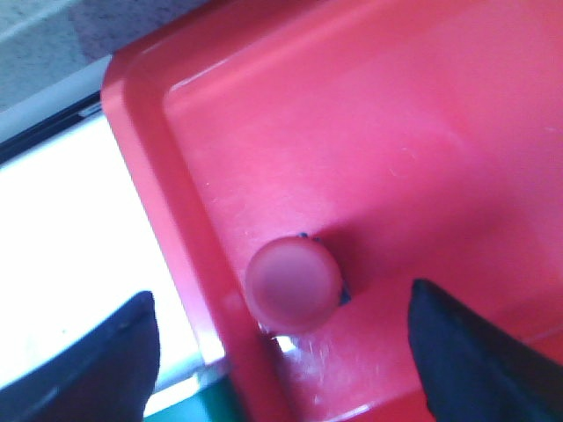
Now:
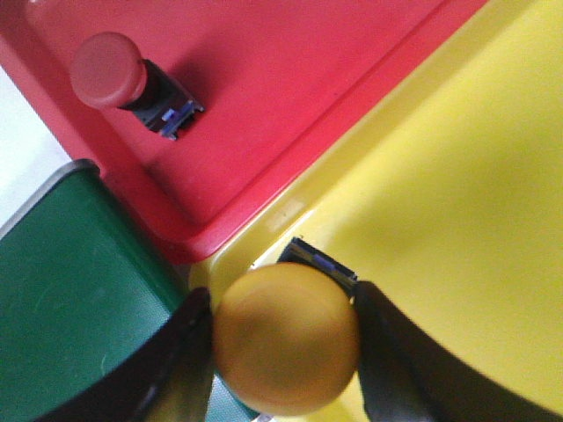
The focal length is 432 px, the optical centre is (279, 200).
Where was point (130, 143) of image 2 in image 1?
hidden
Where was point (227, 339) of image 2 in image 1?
moved
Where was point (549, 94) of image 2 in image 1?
out of view
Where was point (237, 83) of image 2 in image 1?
[400, 278]
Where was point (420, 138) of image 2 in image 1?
out of view
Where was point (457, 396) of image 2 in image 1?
on the gripper
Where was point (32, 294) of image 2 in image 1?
out of view
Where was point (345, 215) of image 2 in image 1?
out of view
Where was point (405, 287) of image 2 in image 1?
out of view
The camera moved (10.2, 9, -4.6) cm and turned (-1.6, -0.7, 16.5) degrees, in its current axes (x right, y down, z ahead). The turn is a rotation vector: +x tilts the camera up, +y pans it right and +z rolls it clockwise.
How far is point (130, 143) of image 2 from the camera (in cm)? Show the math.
Match in image 1: hidden, so can't triangulate
Depth by eye: about 28.8 cm
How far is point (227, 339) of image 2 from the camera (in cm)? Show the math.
Match in image 1: it moved, so can't triangulate
Depth by eye: about 10.0 cm
